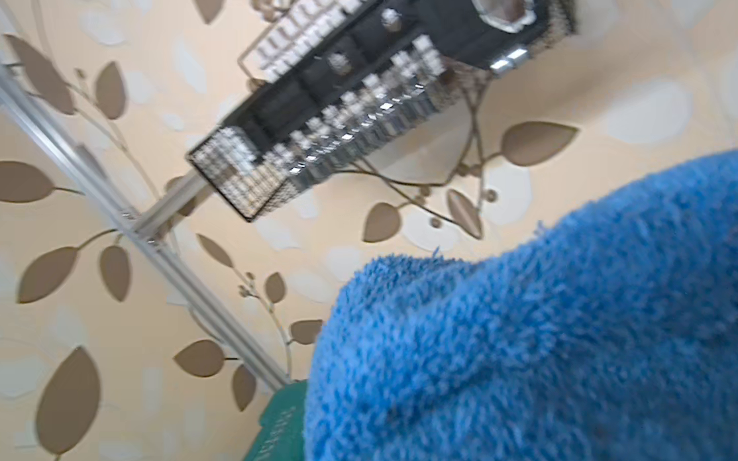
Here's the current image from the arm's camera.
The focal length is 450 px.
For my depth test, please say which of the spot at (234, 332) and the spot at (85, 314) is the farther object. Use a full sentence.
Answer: Depth comparison of the spot at (234, 332) and the spot at (85, 314): the farther is the spot at (234, 332).
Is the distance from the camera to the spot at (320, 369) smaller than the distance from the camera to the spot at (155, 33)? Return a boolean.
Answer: true
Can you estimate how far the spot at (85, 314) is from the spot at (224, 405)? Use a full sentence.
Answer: The actual distance between the spot at (224, 405) and the spot at (85, 314) is close to 29.2 cm.
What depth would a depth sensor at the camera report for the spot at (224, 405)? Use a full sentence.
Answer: Along the camera's viewing axis, the spot at (224, 405) is 90.3 cm out.
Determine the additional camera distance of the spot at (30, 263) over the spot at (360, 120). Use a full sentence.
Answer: Seen from the camera, the spot at (30, 263) lies further off than the spot at (360, 120) by about 41.8 cm.
